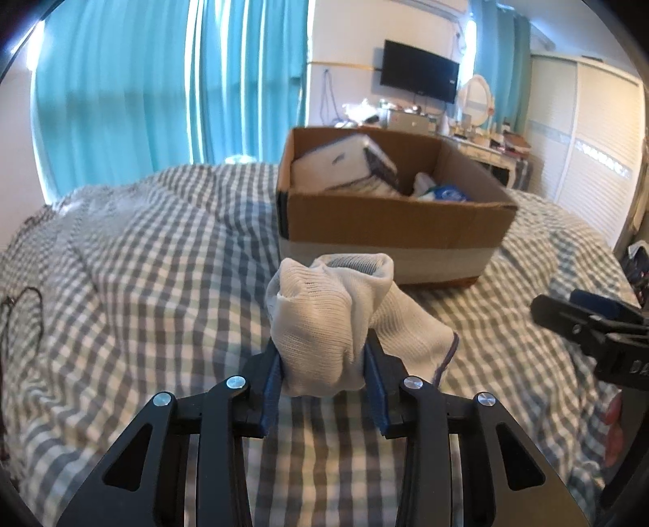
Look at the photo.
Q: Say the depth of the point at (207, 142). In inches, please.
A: 67 in
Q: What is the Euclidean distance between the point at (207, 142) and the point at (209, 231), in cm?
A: 196 cm
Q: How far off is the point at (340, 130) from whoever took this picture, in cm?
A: 28 cm
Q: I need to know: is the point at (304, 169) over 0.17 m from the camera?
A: yep
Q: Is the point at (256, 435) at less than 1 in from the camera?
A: nope
